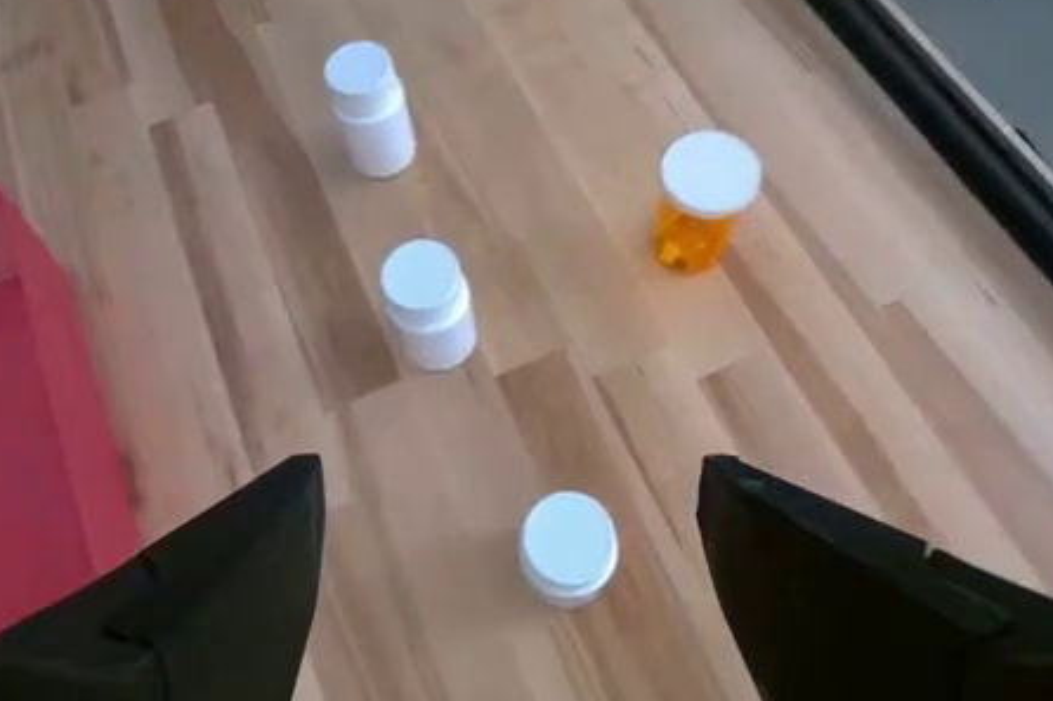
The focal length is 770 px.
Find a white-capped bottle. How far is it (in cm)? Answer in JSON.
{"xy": [428, 303], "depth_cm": 33.6}
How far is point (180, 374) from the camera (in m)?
0.414
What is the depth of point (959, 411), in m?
0.361
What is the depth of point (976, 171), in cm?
40.1
